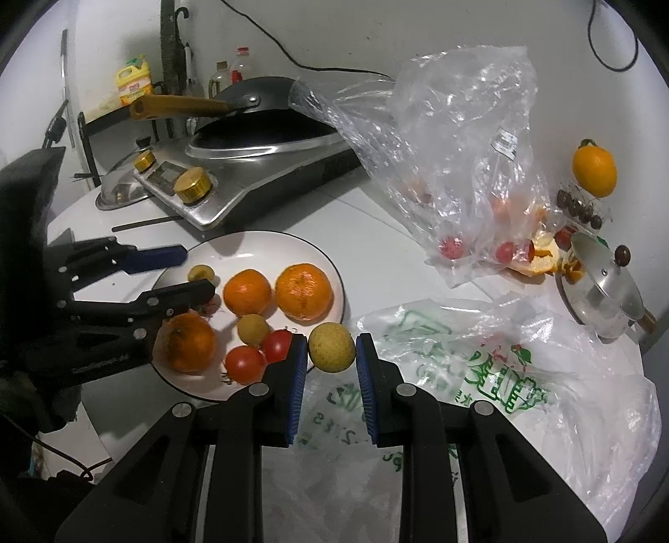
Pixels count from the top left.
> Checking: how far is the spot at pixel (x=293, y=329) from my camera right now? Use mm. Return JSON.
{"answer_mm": 205}
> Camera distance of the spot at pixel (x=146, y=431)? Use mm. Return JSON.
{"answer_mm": 133}
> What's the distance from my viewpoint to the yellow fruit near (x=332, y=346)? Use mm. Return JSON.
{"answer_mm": 115}
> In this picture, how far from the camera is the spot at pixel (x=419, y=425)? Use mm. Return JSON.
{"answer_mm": 60}
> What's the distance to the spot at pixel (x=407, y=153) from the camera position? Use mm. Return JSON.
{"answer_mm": 300}
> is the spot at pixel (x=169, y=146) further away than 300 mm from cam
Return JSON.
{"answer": true}
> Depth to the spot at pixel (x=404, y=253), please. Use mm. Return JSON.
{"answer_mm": 290}
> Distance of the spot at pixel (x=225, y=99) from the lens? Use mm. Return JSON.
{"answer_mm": 361}
